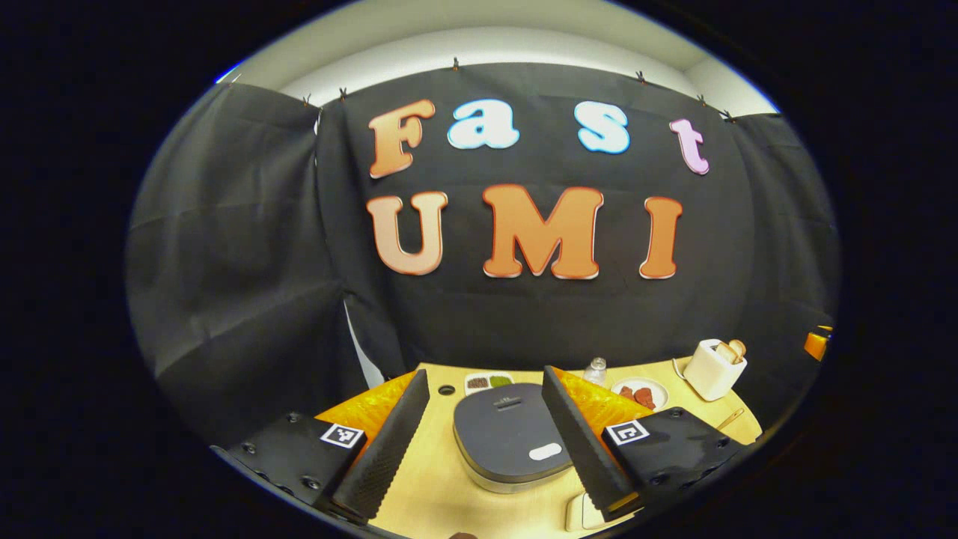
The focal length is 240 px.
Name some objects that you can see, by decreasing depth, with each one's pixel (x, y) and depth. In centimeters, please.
1. orange letter: [384, 210]; 78.5 cm
2. orange letter: [391, 129]; 68.7 cm
3. orange letter: [571, 222]; 66.7 cm
4. blue letter: [481, 122]; 63.6 cm
5. orange letter: [664, 212]; 59.7 cm
6. blue letter: [604, 130]; 56.9 cm
7. glass shaker: [596, 373]; 50.7 cm
8. white plate: [659, 393]; 49.8 cm

